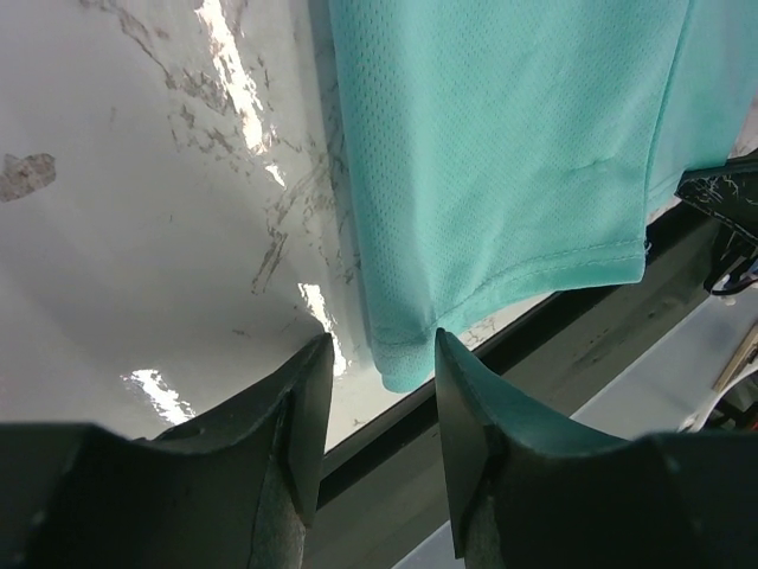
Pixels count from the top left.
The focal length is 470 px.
Input: can u tell if the teal t-shirt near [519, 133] is left or right of gripper
Answer in a sentence.
Output: To bring the tool in line with the teal t-shirt, nudge it right.
Input: What's the forward offset of the teal t-shirt from the fingertips along the tool axis, in centimeters? Answer in a sentence.
Output: The teal t-shirt lies ahead of the gripper tips, along the gripper axis, by 5.4 centimeters.
